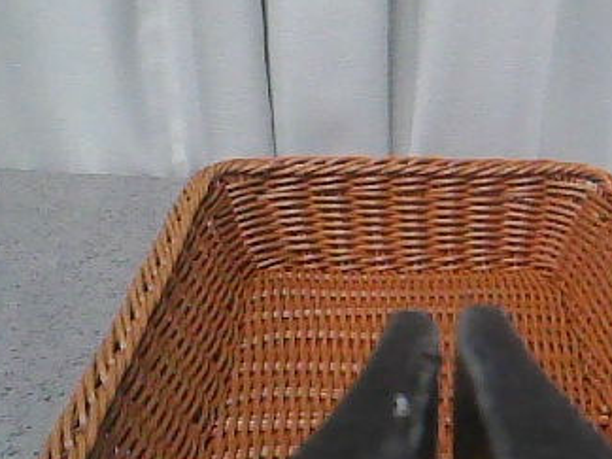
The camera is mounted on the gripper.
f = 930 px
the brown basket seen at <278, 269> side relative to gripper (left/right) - Left.
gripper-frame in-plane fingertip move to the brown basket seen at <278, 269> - 8.8 cm to the left, 17.1 cm down.
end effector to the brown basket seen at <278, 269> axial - 37.0 cm.
